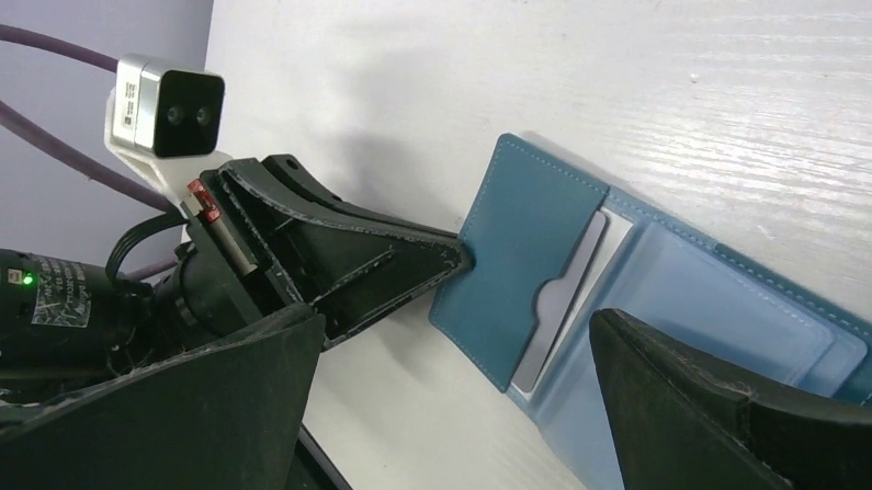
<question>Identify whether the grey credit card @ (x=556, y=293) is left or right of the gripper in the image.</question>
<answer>right</answer>
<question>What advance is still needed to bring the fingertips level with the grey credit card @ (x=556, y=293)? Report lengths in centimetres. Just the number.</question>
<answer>3.6</answer>
